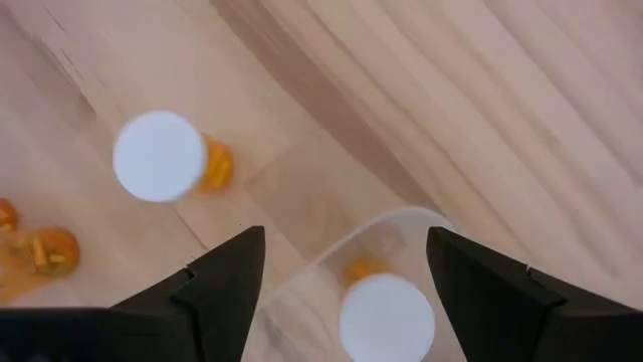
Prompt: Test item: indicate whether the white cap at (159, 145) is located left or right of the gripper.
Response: left

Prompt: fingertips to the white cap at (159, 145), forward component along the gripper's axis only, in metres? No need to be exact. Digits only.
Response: 0.06

